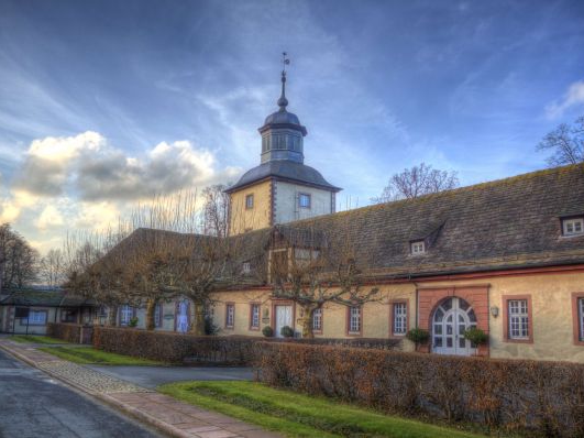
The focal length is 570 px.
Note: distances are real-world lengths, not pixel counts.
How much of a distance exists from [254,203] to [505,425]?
3817cm

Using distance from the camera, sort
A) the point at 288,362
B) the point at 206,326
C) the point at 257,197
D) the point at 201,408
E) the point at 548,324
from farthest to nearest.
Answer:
the point at 257,197, the point at 206,326, the point at 548,324, the point at 288,362, the point at 201,408

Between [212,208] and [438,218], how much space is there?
30.6 meters

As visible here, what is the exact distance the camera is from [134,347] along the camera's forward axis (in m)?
23.4

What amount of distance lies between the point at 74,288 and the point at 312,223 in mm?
16378

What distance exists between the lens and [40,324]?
51.1 m

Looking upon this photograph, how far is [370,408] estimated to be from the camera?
1102 centimetres

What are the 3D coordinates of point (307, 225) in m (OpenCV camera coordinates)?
(0.87, 0.34, 32.37)

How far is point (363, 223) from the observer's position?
27684mm

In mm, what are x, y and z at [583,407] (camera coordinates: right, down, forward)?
(4166, 2696, 8176)

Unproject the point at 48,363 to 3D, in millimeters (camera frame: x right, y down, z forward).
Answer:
(-8182, 4869, 19274)

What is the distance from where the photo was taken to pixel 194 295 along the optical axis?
2344cm

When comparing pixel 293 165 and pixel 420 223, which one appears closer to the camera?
pixel 420 223

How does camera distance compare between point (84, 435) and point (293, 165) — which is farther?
point (293, 165)

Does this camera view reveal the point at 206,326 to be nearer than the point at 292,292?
No

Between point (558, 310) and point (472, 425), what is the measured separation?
9572 mm

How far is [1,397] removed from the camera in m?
12.0

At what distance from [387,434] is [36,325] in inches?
1933

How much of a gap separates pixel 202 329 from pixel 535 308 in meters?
12.9

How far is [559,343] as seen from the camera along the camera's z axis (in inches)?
677

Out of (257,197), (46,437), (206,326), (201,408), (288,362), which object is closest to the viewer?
(46,437)

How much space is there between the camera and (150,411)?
1056 centimetres

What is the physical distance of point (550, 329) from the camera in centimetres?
1751
